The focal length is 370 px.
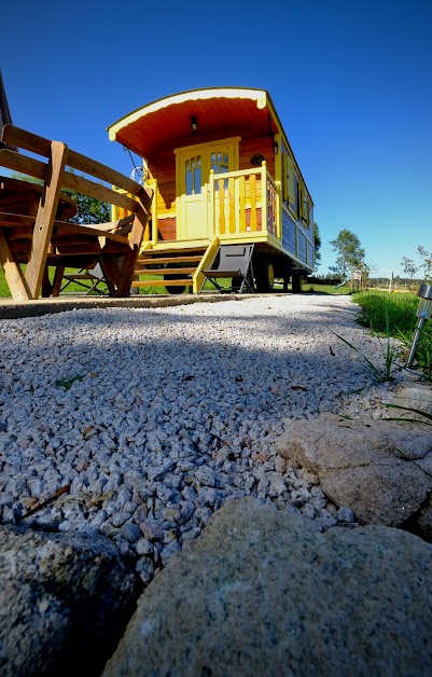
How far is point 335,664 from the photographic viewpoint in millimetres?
427

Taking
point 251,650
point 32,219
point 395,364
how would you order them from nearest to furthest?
point 251,650 < point 395,364 < point 32,219

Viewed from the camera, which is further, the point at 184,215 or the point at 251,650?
the point at 184,215

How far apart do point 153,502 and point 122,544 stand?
0.13 metres

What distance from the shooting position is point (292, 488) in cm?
90

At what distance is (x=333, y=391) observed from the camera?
1.48 m

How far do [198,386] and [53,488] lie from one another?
27.0 inches

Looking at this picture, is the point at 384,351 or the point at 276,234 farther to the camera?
the point at 276,234

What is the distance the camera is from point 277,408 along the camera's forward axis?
131 centimetres

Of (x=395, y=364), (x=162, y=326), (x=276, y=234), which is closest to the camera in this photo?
(x=395, y=364)

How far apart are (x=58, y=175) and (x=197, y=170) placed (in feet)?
20.0

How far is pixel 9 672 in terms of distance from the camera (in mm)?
422

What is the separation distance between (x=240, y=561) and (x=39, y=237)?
108 inches

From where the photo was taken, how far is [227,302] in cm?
427

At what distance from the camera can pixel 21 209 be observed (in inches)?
137

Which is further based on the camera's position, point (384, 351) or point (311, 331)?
point (311, 331)

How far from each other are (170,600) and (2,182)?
3158 mm

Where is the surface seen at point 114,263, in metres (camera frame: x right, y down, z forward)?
(-1.12, -0.83, 4.08)

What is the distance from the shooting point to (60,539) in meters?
0.62

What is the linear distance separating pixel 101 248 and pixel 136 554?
10.9ft

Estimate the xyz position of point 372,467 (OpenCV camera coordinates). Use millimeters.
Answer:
(369, 304, 875)

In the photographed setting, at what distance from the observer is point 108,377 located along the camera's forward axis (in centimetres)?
143

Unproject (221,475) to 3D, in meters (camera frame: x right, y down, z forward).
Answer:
(0.01, 0.34, 0.91)
